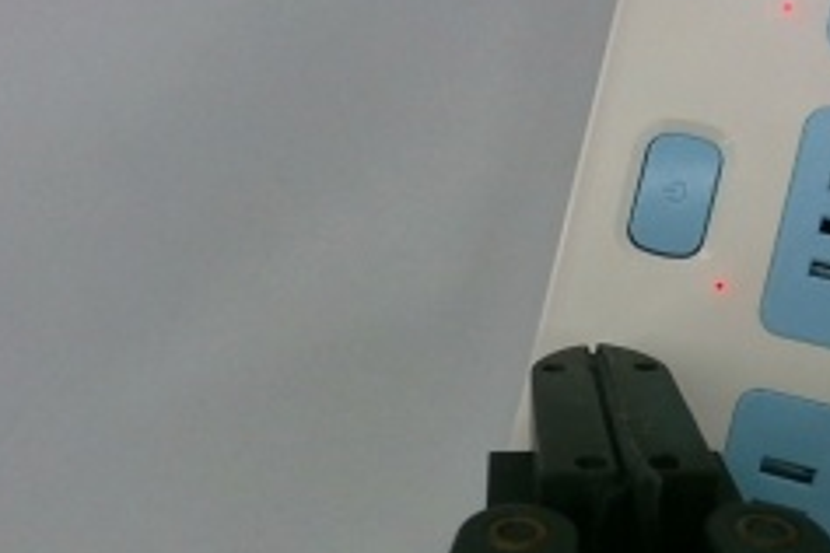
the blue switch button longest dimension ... 1.8 cm
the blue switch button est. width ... 1.0 cm
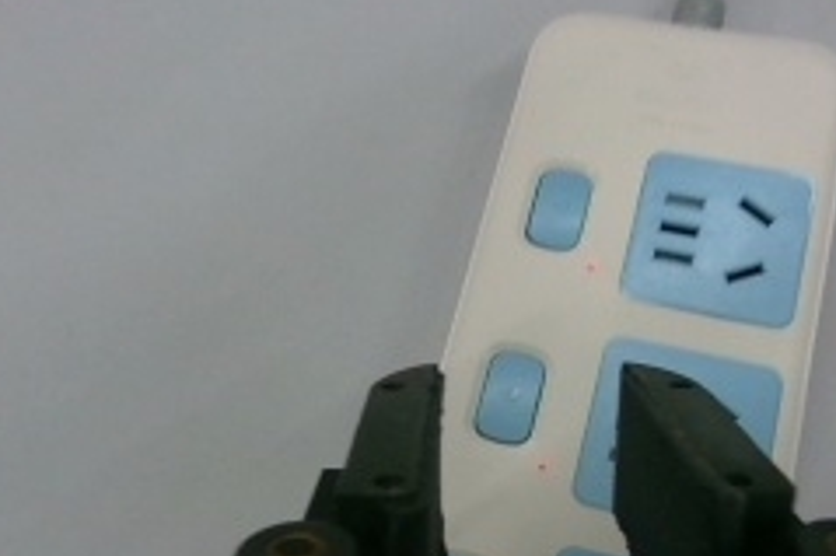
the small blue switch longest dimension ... 1.9 cm
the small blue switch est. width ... 1.1 cm
